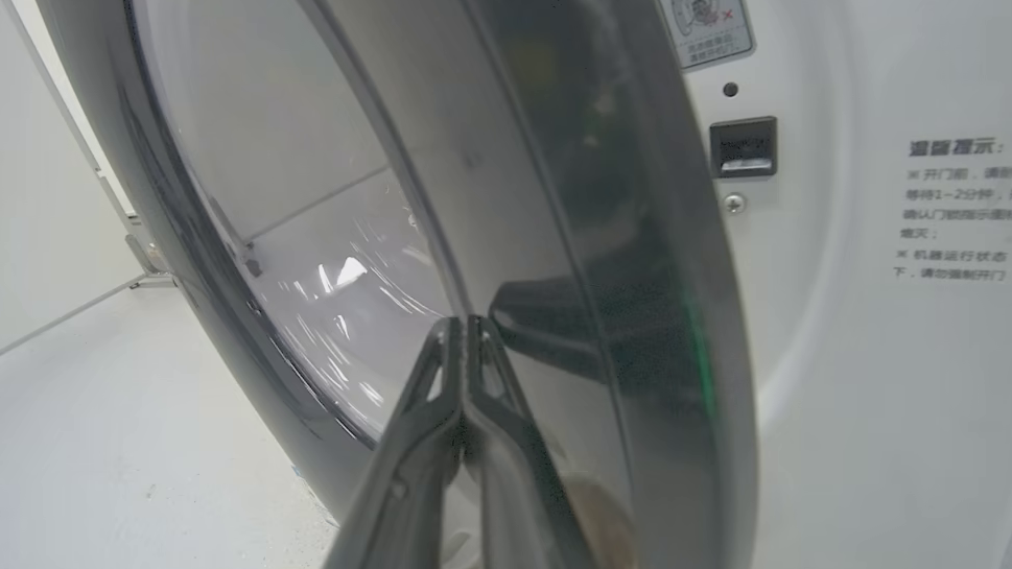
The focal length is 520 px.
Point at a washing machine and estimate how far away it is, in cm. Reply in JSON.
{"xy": [896, 354], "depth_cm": 17.3}
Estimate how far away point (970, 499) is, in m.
0.183
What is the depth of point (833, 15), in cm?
13.9
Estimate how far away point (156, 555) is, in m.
0.769
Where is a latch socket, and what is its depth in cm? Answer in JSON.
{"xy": [743, 147], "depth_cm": 18.5}
